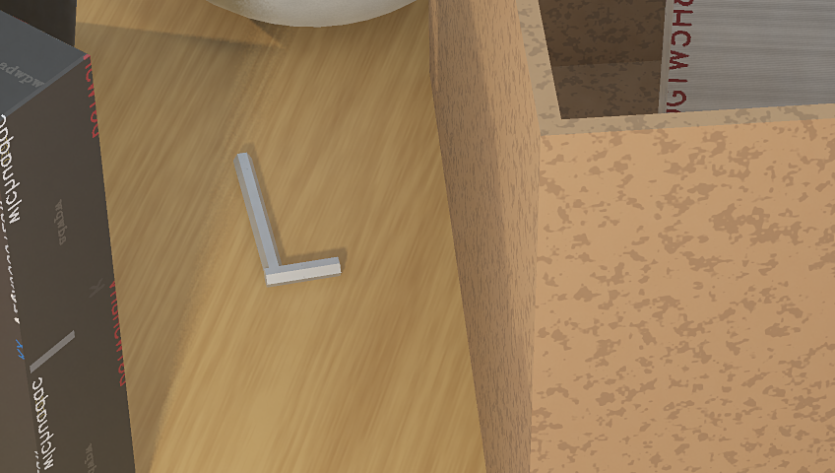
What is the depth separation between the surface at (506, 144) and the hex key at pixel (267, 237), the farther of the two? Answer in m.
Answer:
0.207 metres
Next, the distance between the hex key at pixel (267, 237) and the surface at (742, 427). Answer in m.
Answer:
0.263 metres
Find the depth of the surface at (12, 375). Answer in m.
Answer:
0.776 metres
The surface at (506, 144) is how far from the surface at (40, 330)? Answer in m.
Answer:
0.144 metres
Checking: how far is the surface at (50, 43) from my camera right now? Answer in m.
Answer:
0.735 metres
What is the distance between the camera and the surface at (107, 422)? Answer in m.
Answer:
0.816 metres
